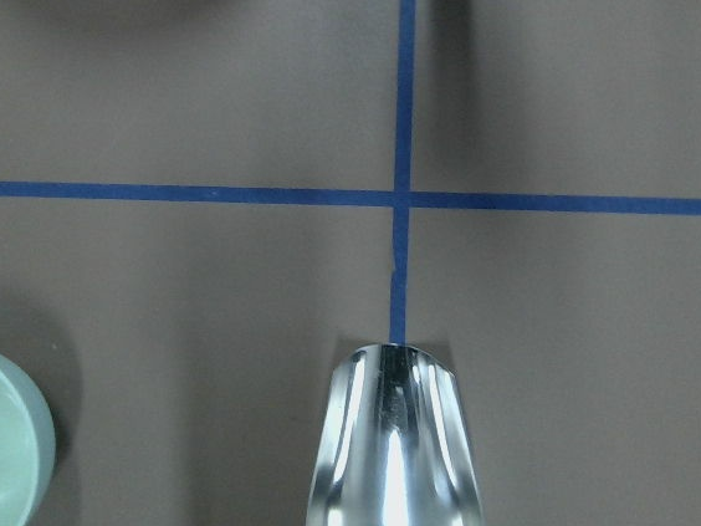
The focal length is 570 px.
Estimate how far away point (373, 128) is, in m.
0.369
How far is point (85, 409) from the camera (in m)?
0.376
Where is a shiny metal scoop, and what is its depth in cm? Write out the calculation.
Position in the image: (393, 484)
Opposite edges: (320, 445), (469, 445)
Size in the image = 469 - 320 = 149 px
True size: about 8.7 cm
Distance = focal length * true size / size in the image = 570 * 8.7 / 149 = 33.3 cm
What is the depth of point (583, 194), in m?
0.355
